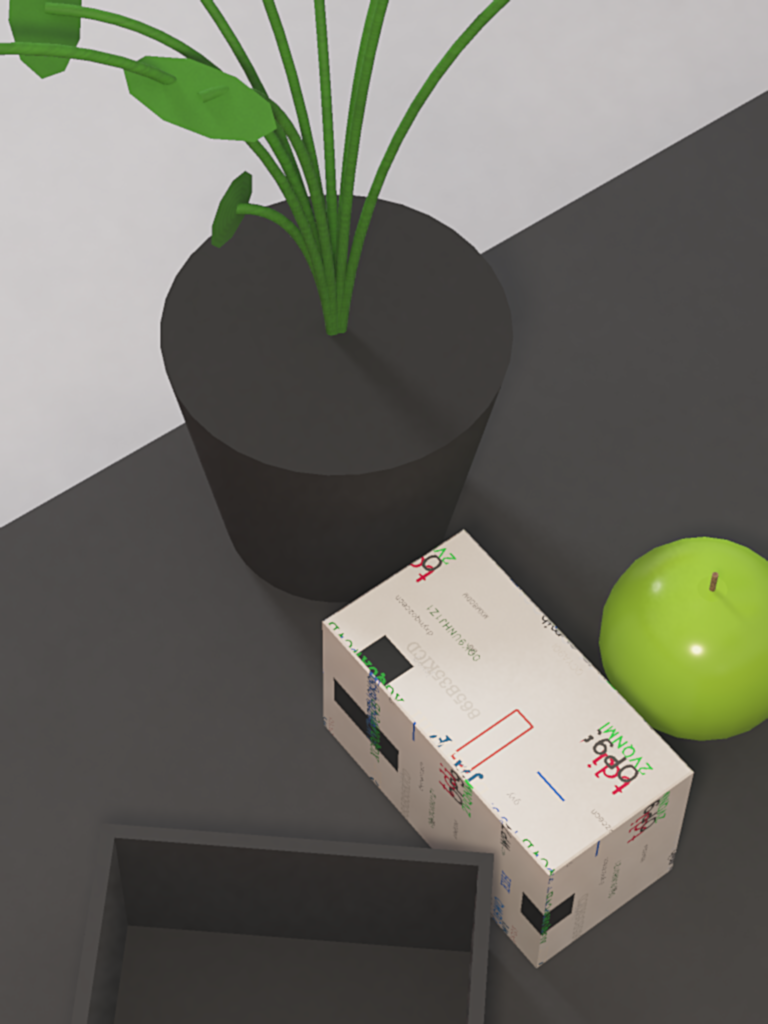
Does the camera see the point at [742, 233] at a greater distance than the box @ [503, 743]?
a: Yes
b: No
a: Yes
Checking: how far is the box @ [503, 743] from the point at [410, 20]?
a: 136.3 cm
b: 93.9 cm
a: 136.3 cm
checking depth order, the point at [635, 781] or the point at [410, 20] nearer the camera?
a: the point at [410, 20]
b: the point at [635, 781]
b: the point at [635, 781]
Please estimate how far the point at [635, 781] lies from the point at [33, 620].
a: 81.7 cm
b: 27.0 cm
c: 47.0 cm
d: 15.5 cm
b: 27.0 cm
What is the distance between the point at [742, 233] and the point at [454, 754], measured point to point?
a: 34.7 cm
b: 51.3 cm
a: 34.7 cm
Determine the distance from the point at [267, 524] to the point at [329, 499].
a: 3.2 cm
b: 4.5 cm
b: 4.5 cm
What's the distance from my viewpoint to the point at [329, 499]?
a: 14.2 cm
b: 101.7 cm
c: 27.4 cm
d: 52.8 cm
b: 101.7 cm
